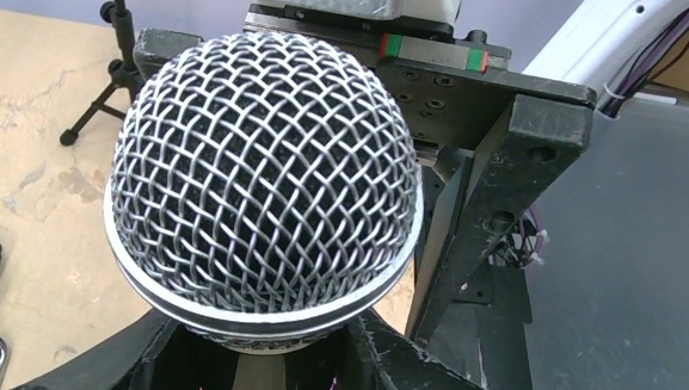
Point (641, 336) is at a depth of 22.6 in.
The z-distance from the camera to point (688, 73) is 32.4 in.
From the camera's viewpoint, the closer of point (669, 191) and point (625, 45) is point (625, 45).
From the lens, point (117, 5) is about 19.1 in away.
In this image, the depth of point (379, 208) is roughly 2.7 in.
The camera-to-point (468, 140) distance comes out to 6.7 in.
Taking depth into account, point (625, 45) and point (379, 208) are 16.5 in apart.
